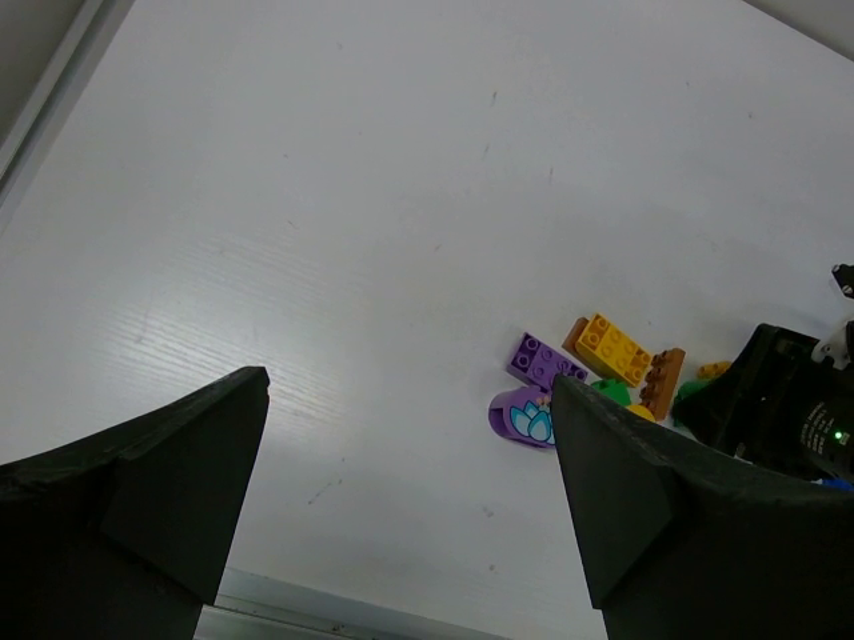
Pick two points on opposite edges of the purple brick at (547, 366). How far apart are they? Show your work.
Actual size ≈ 3.3 cm
Endpoints: (536, 386), (557, 352)
Size in the image = √((557 − 536)² + (386 − 352)²) = 40 px
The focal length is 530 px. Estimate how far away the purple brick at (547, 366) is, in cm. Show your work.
Depth = focal length × actual size / size in the image = 530 × 3.3 / 40 = 43.7 cm
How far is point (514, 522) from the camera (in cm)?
40.3
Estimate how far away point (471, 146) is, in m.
0.46
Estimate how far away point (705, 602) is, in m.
0.07
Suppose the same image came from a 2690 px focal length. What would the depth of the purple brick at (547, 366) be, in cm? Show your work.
Depth = focal length × actual size / size in the image = 2690 × 3.3 / 40 = 221.9 cm
